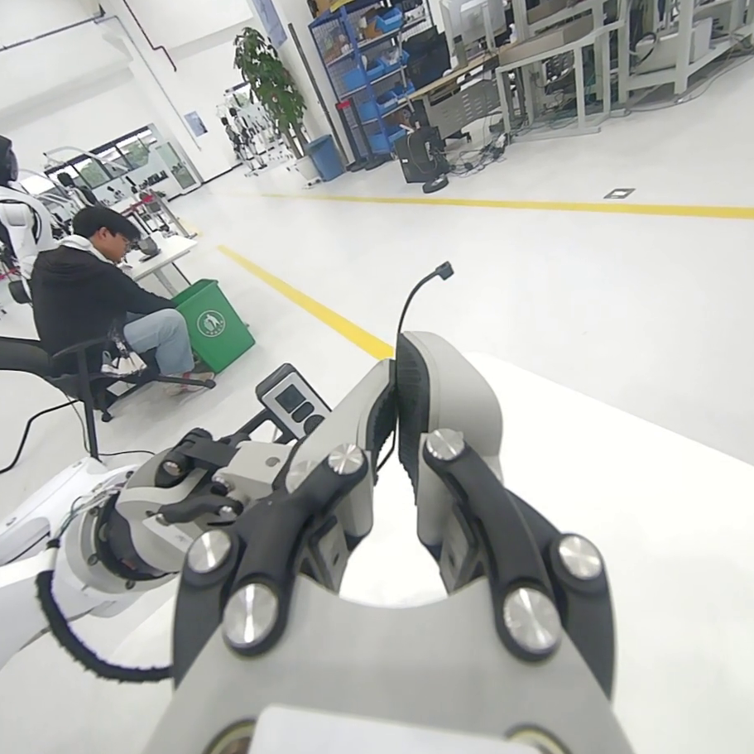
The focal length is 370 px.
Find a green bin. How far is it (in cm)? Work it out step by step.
Position in the image: (220, 337)
Opposite edges: (187, 289), (234, 360)
Span in the image = √((234 − 187)² + (360 − 289)²) = 85 px
Real span ≈ 49.1 cm
Distance = focal length × real span / span in the image = 370 × 49.1 / 85 = 213.7 cm
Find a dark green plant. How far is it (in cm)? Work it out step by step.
Position in the image: (257, 60)
Opposite edges: (257, 101), (293, 80)
Span in the image = √((293 − 257)² + (101 − 80)²) = 42 px
Real span ≈ 53.3 cm
Distance = focal length × real span / span in the image = 370 × 53.3 / 42 = 469.5 cm
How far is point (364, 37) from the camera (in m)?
4.17
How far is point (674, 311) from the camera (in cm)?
135.4
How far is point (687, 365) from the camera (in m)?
1.18
